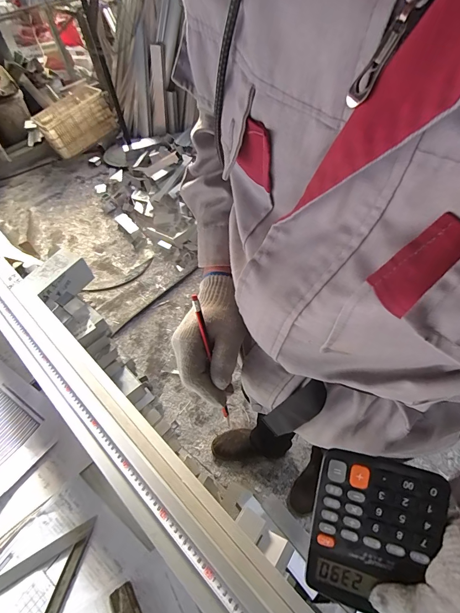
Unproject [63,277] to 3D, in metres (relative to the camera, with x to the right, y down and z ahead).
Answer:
(-0.519, -0.090, 1.036)

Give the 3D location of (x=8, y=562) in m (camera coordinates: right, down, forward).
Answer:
(-0.358, 0.415, 0.516)

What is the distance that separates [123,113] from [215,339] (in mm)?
2533

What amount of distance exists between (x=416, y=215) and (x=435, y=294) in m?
0.045

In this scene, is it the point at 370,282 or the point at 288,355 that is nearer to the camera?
the point at 370,282

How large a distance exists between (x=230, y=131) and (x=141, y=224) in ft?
5.730

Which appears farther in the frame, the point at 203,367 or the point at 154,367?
the point at 154,367

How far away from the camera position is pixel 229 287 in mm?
392

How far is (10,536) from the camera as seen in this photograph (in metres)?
0.538

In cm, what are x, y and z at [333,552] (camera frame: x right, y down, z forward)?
(10.7, 25.4, 32.9)

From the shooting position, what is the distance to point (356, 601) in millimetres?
312

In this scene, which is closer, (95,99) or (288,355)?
(288,355)

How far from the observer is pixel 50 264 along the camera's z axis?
1053 mm

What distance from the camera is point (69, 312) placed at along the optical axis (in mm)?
1016

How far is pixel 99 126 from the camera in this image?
240.0cm

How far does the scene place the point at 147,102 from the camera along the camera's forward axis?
7.509 feet

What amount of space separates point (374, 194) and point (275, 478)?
1.104 m

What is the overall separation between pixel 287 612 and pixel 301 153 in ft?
1.910

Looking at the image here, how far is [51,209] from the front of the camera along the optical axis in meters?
2.128

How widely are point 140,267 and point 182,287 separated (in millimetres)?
296

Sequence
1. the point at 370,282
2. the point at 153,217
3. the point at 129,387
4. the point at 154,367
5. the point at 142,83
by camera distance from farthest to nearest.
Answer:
1. the point at 142,83
2. the point at 153,217
3. the point at 154,367
4. the point at 129,387
5. the point at 370,282

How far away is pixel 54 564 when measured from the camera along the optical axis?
506 millimetres

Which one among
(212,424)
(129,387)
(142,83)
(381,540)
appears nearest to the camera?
(381,540)
